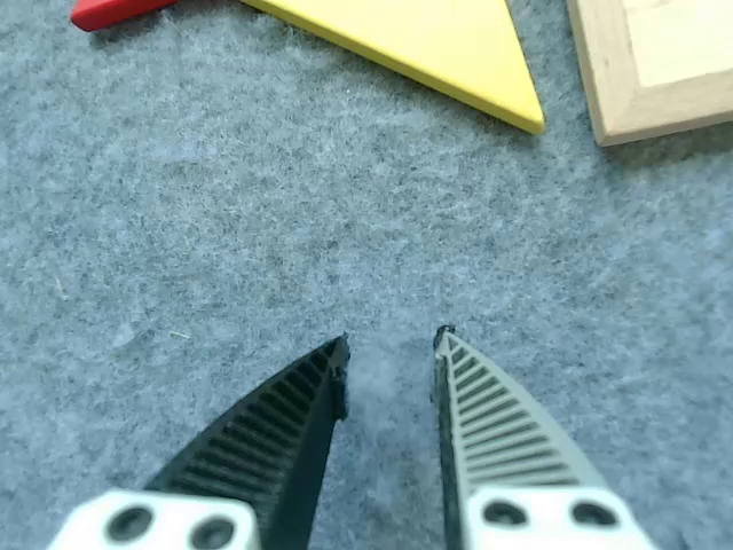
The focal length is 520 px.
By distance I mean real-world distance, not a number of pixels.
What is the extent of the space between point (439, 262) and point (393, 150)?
0.104 feet

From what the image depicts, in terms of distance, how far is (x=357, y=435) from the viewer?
134 mm

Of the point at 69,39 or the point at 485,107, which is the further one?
the point at 69,39

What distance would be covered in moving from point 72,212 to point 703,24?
0.171 meters

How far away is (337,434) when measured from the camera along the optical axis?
13.4 centimetres

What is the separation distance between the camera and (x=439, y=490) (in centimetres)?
12.9

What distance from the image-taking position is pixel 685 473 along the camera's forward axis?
0.119 m

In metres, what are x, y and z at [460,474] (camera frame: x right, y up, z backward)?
(0.015, -0.030, -0.079)

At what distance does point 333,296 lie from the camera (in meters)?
0.136

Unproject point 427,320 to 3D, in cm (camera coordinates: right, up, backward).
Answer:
(1.6, -1.1, -13.1)

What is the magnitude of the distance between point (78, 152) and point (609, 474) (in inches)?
6.57

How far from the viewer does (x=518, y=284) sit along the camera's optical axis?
0.128 metres

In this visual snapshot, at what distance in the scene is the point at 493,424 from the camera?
8.9cm

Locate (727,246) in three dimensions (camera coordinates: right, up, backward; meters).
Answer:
(0.083, 0.007, -0.119)

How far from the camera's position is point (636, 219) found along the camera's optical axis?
0.123m

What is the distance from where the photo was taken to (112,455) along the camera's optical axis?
0.146 m

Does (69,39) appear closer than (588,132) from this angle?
No

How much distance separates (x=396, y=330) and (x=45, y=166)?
0.378ft

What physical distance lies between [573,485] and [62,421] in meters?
0.139

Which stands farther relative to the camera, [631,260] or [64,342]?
[64,342]

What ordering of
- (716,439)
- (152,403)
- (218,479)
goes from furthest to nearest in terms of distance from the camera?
1. (152,403)
2. (716,439)
3. (218,479)

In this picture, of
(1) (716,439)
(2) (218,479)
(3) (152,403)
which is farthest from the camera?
(3) (152,403)

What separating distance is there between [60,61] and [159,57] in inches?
1.31
